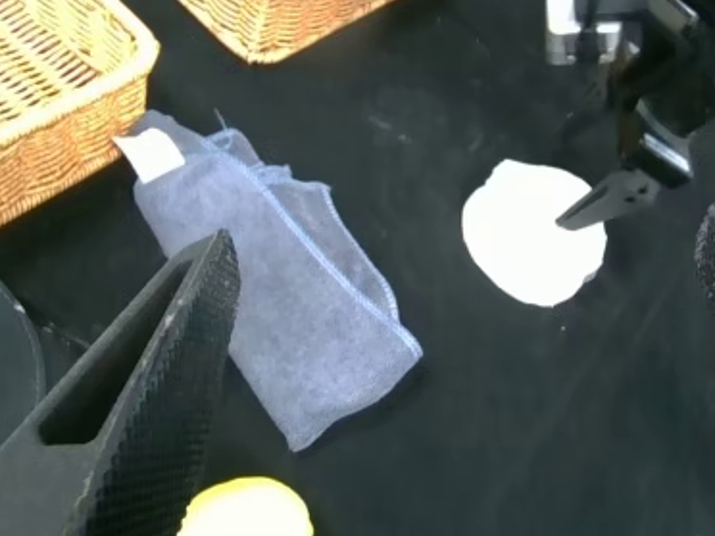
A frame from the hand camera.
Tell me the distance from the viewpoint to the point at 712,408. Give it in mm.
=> 431 mm.
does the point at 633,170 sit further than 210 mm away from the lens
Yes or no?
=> Yes.
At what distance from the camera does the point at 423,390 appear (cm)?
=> 36.7 cm.
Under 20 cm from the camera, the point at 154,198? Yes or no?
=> No.
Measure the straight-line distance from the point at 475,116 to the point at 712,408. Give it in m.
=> 0.288 m.
